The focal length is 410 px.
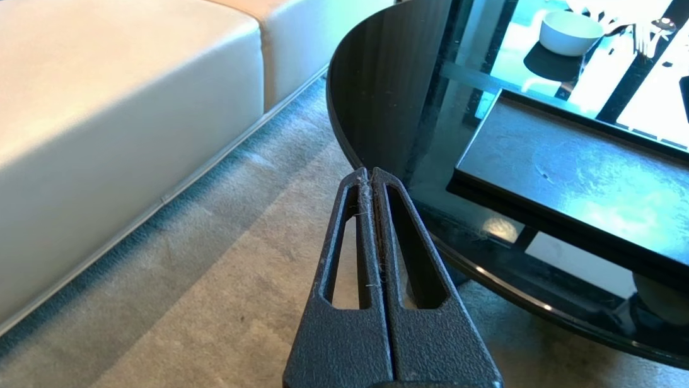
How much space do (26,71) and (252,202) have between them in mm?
559

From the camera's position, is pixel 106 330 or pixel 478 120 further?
pixel 106 330

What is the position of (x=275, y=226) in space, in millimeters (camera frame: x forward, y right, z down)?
(1043, -174, 85)

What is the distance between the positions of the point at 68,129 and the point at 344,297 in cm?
60.2

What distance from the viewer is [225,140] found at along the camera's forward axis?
101.7 centimetres

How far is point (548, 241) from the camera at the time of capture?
49.2cm

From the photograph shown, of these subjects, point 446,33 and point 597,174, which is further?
point 446,33

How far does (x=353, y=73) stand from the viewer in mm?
721

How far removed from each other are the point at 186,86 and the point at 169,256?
1.317 ft

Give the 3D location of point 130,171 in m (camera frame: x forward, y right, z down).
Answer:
(0.754, -0.394, -0.041)

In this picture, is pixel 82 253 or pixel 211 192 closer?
pixel 82 253

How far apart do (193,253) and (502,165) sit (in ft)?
2.352

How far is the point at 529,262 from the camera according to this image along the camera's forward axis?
1.529 feet

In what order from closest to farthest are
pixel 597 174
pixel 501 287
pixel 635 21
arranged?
pixel 501 287 → pixel 597 174 → pixel 635 21

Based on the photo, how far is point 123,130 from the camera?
697mm

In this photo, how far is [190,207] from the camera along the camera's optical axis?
1069 mm

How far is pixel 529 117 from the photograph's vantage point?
25.91 inches

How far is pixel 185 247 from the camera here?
97.5 cm

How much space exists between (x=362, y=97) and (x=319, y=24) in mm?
619

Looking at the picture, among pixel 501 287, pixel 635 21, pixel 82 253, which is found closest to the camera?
pixel 501 287

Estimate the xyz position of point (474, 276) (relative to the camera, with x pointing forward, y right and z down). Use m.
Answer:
(0.454, 0.142, 0.091)

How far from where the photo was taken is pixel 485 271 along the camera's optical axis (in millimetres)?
452

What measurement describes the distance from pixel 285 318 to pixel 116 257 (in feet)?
1.394
